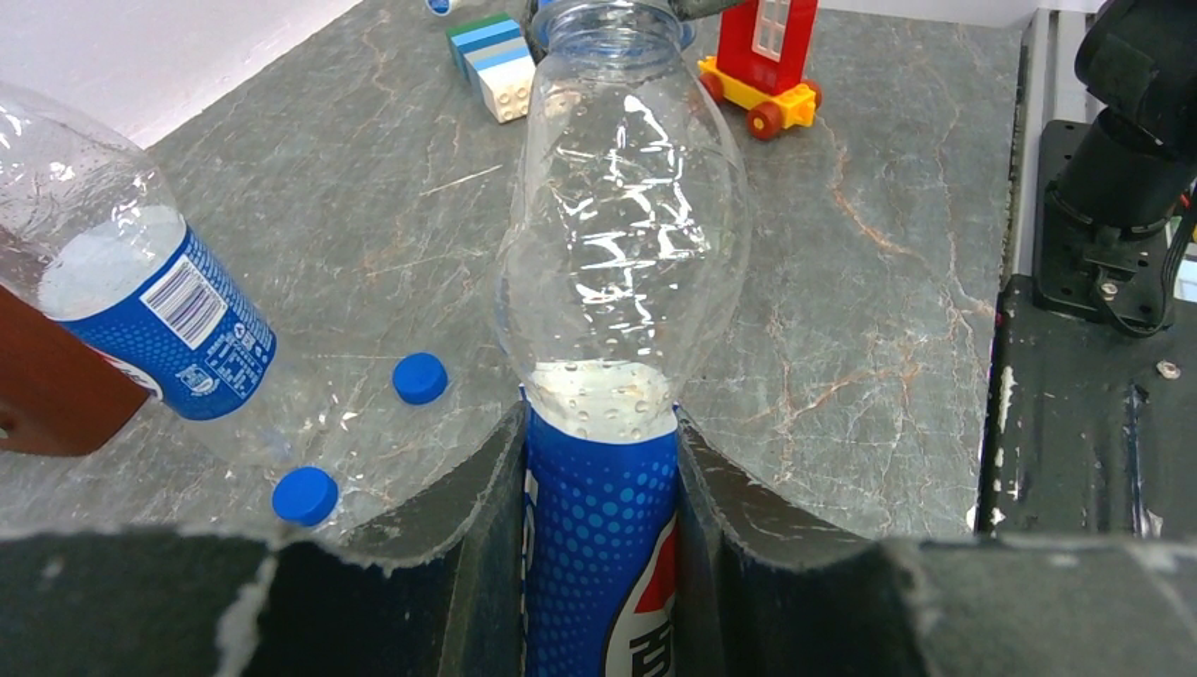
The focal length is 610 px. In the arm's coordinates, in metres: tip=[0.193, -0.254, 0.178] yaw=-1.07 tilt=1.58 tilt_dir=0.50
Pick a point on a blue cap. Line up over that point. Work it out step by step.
Blue cap: at (305, 492)
Going straight down, the gripper lands at: (600, 416)
Gap right in the image ≈ -0.171 m
Gap up in the image ≈ 0.061 m (measured parallel to the ground, though from here the point appears below the landing spot)
Image right, in the arm's axes = (cos(yaw), sin(yaw)) = (cos(-1.07), sin(-1.07)) = (0.480, -0.877)
Image up, in the arm's axes = (-sin(yaw), cos(yaw)) = (0.877, 0.480)
Move = gap right × image right + gap up × image up = -0.171 × (0.480, -0.877) + 0.061 × (0.877, 0.480) = (-0.029, 0.179) m
Goal = tip + move = (0.193, -0.254) + (-0.029, 0.179) = (0.164, -0.075) m
Length of the move = √((-0.029)² + 0.179²) = 0.181 m
Lined up already (within 0.02 m)? 0.181 ≥ 0.02, so no
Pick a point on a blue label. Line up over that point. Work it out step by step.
Blue label: at (185, 334)
Going straight down, the gripper lands at: (600, 416)
Gap right in the image ≈ -0.178 m
Gap up in the image ≈ 0.081 m
Image right, in the arm's axes = (cos(yaw), sin(yaw)) = (cos(-1.07), sin(-1.07)) = (0.480, -0.877)
Image up, in the arm's axes = (-sin(yaw), cos(yaw)) = (0.877, 0.480)
Move = gap right × image right + gap up × image up = -0.178 × (0.480, -0.877) + 0.081 × (0.877, 0.480) = (-0.014, 0.195) m
Goal = tip + move = (0.193, -0.254) + (-0.014, 0.195) = (0.179, -0.059) m
Length of the move = √((-0.014)² + 0.195²) = 0.196 m
Lined up already (within 0.02 m)? 0.196 ≥ 0.02, so no
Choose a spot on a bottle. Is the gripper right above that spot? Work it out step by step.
Bottle: at (106, 260)
Going straight down, the gripper lands at: (600, 416)
Gap right in the image ≈ -0.179 m
Gap up in the image ≈ 0.081 m
Image right, in the arm's axes = (cos(yaw), sin(yaw)) = (cos(-1.07), sin(-1.07)) = (0.480, -0.877)
Image up, in the arm's axes = (-sin(yaw), cos(yaw)) = (0.877, 0.480)
Move = gap right × image right + gap up × image up = -0.179 × (0.480, -0.877) + 0.081 × (0.877, 0.480) = (-0.015, 0.196) m
Goal = tip + move = (0.193, -0.254) + (-0.015, 0.196) = (0.178, -0.058) m
Length of the move = √((-0.015)² + 0.196²) = 0.197 m
Lined up (within 0.02 m)? 0.197 ≥ 0.02, so no
